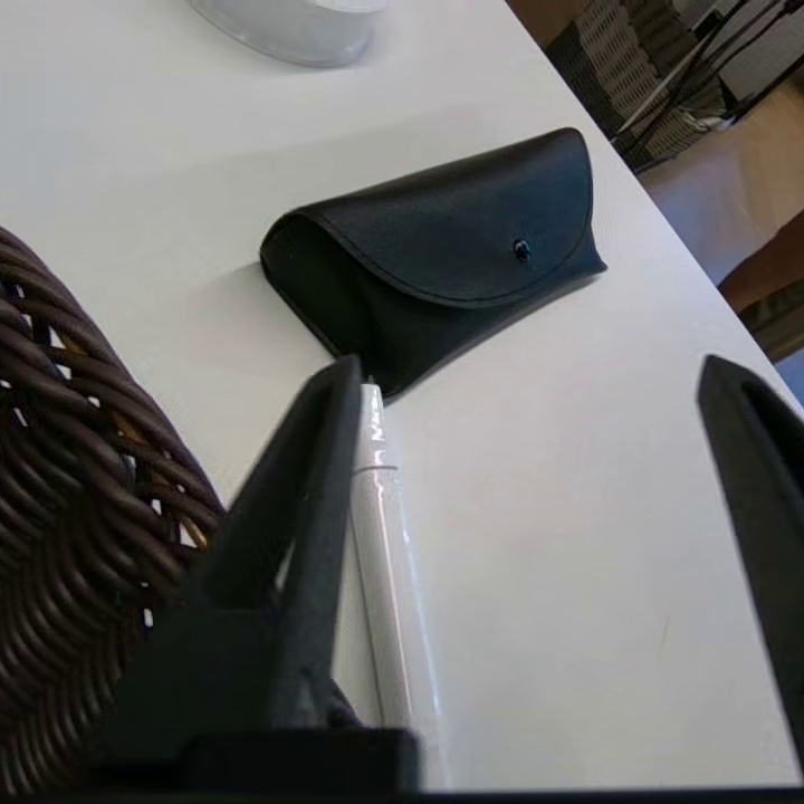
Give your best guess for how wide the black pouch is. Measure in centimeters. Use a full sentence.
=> Edge to edge, the black pouch spans 7.3 cm.
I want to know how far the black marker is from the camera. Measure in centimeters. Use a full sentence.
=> Looking through the camera, the black marker is about 24.1 cm away.
